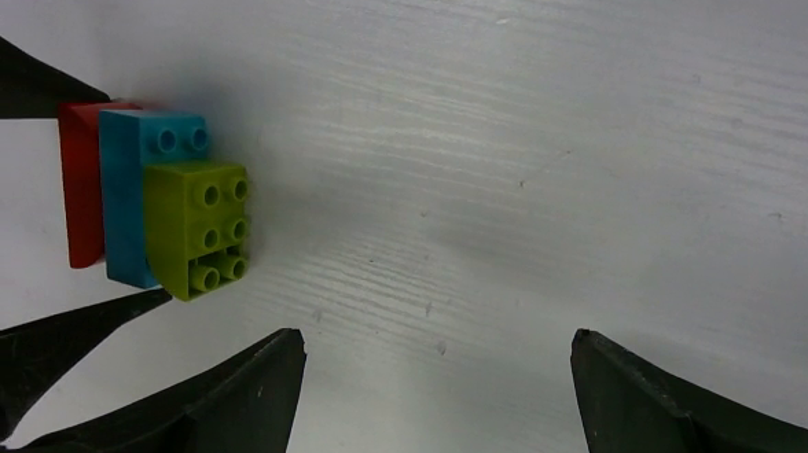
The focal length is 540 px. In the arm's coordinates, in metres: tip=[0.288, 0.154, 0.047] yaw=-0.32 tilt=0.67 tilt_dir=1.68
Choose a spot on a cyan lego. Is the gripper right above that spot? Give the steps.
Cyan lego: pixel (135, 137)
Where the gripper would land: (477, 292)
Error right in the image ≈ -0.112 m
Error up in the image ≈ 0.053 m
Image right, in the arm's axes = (cos(yaw), sin(yaw)) = (cos(-0.32), sin(-0.32)) = (0.949, -0.315)
Image up, in the arm's axes = (-sin(yaw), cos(yaw)) = (0.315, 0.949)
Move = error right · image right + error up · image up = -0.112 · (0.949, -0.315) + 0.053 · (0.315, 0.949) = (-0.090, 0.086) m
Target = tip + move = (0.288, 0.154) + (-0.090, 0.086) = (0.198, 0.240) m
Length of the move = √((-0.090)² + 0.086²) = 0.124 m
Lined up (within 0.02 m)? 0.124 ≥ 0.02, so no
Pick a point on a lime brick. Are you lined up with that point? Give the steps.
Lime brick: pixel (197, 225)
Where the gripper would land: (477, 292)
Error right in the image ≈ -0.095 m
Error up in the image ≈ 0.023 m
Image right, in the arm's axes = (cos(yaw), sin(yaw)) = (cos(-0.32), sin(-0.32)) = (0.949, -0.315)
Image up, in the arm's axes = (-sin(yaw), cos(yaw)) = (0.315, 0.949)
Move = error right · image right + error up · image up = -0.095 · (0.949, -0.315) + 0.023 · (0.315, 0.949) = (-0.083, 0.052) m
Target = tip + move = (0.288, 0.154) + (-0.083, 0.052) = (0.205, 0.206) m
Length of the move = √((-0.083)² + 0.052²) = 0.098 m
Lined up (within 0.02 m)? 0.098 ≥ 0.02, so no
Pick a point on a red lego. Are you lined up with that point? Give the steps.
Red lego: pixel (77, 117)
Where the gripper would land: (477, 292)
Error right in the image ≈ -0.136 m
Error up in the image ≈ 0.061 m
Image right, in the arm's axes = (cos(yaw), sin(yaw)) = (cos(-0.32), sin(-0.32)) = (0.949, -0.315)
Image up, in the arm's axes = (-sin(yaw), cos(yaw)) = (0.315, 0.949)
Move = error right · image right + error up · image up = -0.136 · (0.949, -0.315) + 0.061 · (0.315, 0.949) = (-0.110, 0.101) m
Target = tip + move = (0.288, 0.154) + (-0.110, 0.101) = (0.178, 0.255) m
Length of the move = √((-0.110)² + 0.101²) = 0.149 m
Lined up (within 0.02 m)? 0.149 ≥ 0.02, so no
